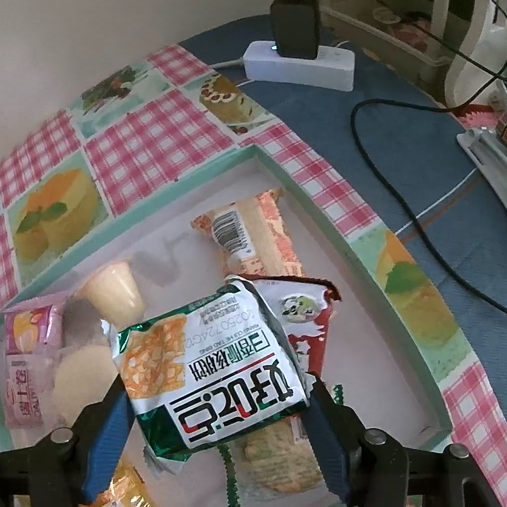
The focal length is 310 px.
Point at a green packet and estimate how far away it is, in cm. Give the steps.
Position in the image: (209, 371)
Edges: (134, 409), (285, 333)
Size in pixels = sqrt((285 - 134)^2 + (409 - 333)^2) = 169 px
Physical size ≈ 5.7 cm
Depth = focal length * physical size / size in pixels = 310 * 5.7 / 169 = 10.5 cm
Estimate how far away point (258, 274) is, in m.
0.160
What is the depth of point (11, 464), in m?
0.061
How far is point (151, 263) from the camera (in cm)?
22.3
